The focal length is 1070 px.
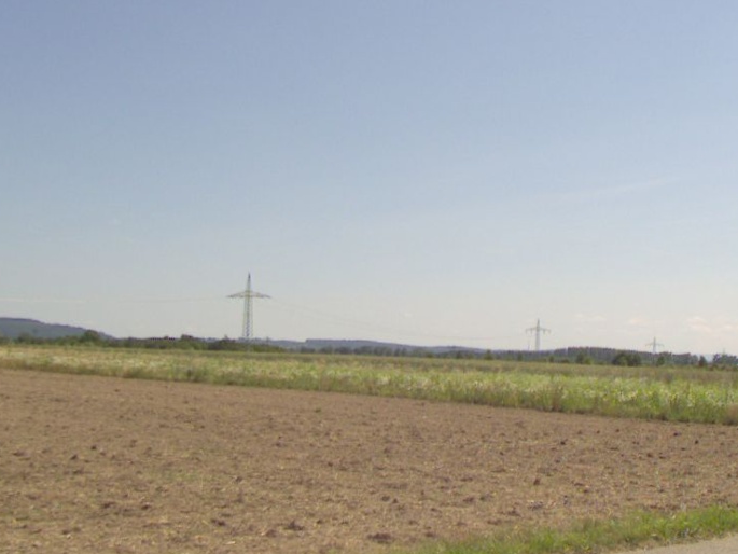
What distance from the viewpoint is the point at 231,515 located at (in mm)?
13432

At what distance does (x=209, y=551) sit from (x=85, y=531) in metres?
1.81

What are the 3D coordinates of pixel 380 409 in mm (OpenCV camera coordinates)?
(470, 4756, 39570)

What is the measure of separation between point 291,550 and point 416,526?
3.46 m

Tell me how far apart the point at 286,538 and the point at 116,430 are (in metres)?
15.5

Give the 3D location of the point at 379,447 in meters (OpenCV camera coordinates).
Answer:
(0.26, 3.64, 23.50)

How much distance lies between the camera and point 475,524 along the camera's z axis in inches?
520

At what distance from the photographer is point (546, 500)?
15.5m

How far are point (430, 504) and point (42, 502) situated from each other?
17.1 ft

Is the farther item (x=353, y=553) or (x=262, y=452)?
(x=262, y=452)

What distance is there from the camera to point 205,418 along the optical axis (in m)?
31.0

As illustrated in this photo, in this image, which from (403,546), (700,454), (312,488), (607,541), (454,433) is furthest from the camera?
(454,433)

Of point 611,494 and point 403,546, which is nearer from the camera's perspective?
point 403,546

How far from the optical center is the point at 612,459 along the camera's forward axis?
21.8 meters

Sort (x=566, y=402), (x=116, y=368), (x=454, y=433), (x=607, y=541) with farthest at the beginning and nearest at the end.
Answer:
(x=116, y=368), (x=566, y=402), (x=454, y=433), (x=607, y=541)

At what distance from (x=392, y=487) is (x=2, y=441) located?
10416mm

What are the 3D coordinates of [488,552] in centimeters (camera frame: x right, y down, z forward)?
(114, 253, 997)

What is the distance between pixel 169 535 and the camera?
1196 cm

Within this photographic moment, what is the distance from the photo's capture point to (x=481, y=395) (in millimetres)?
45742

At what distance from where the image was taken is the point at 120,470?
1796 cm

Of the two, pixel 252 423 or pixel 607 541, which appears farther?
pixel 252 423

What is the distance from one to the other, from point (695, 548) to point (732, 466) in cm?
1132

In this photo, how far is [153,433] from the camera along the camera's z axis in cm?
2574
